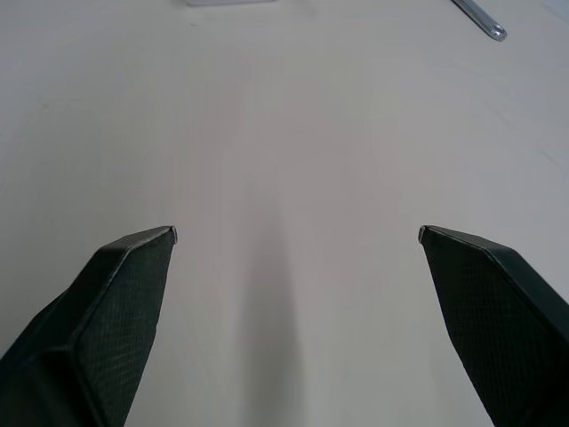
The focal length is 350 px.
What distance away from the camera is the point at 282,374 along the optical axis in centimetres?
14.2

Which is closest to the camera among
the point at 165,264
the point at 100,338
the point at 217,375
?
the point at 100,338

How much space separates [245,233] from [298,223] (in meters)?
0.03

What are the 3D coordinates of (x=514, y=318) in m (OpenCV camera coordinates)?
(0.041, 0.019, 0.062)

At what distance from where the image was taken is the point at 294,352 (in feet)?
0.49

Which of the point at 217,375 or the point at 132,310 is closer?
the point at 132,310

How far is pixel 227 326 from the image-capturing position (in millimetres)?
144

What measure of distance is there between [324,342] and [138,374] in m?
0.10

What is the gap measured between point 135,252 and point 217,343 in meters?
0.08

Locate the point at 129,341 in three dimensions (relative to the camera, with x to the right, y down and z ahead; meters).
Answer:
(-0.030, 0.025, 0.069)

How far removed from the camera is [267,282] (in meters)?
0.16

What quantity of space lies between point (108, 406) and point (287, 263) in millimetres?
113

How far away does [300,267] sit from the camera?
0.17 metres

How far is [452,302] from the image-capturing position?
0.272 ft

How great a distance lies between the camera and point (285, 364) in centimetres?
14.4

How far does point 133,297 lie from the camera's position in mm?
71

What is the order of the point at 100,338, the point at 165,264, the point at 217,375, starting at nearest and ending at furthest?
1. the point at 100,338
2. the point at 165,264
3. the point at 217,375

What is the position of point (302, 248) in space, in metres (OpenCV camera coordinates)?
(0.010, 0.018, 0.175)

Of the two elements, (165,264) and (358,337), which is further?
(358,337)

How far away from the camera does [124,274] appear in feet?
0.22

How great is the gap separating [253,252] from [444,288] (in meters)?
0.10

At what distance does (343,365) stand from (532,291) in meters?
0.10

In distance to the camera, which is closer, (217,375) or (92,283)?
(92,283)
